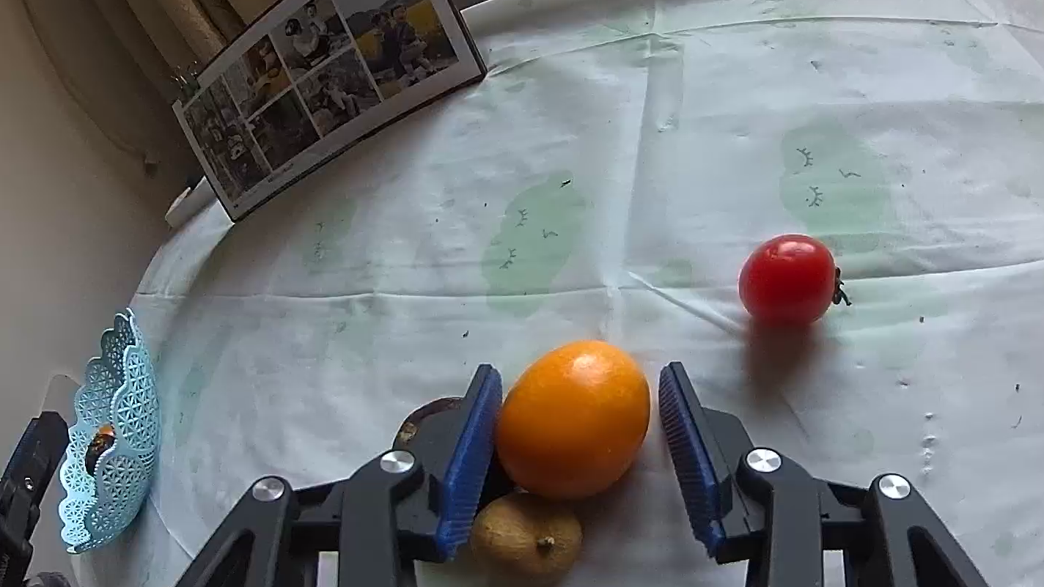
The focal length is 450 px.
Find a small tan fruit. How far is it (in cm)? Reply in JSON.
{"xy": [529, 535], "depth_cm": 9.5}
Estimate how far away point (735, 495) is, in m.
0.069
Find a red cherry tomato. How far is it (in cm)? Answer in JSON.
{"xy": [789, 281], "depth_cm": 11.3}
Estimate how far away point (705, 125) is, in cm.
19.4
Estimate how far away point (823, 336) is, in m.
0.120
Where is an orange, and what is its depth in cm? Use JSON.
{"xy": [574, 419], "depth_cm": 9.9}
